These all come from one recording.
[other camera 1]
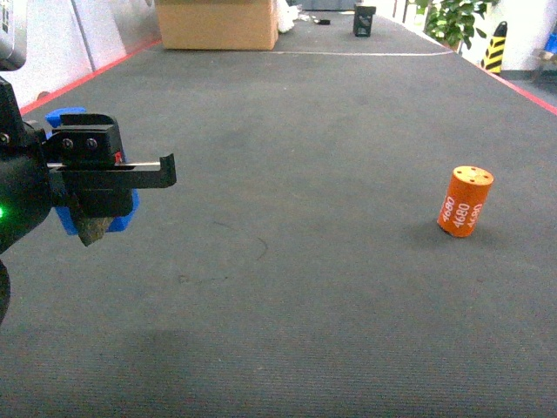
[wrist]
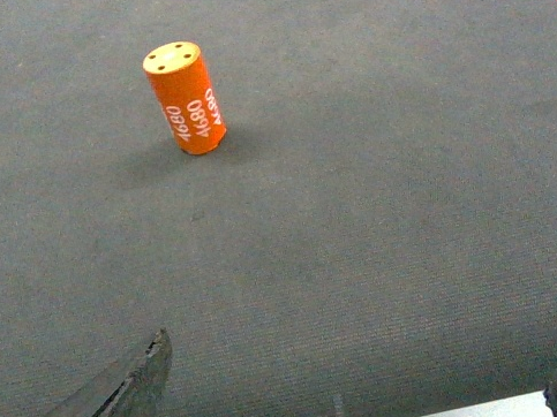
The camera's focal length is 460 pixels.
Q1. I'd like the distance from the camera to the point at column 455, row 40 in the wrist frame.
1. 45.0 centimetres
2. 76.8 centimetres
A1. 1

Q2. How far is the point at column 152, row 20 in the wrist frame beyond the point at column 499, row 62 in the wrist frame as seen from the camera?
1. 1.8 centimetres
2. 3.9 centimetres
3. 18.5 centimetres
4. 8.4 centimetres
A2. 3

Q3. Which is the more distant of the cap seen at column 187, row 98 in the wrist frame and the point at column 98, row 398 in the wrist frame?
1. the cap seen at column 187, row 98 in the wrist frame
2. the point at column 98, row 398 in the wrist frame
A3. 1

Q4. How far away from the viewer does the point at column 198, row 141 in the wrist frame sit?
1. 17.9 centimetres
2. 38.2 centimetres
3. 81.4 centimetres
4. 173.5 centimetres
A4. 2

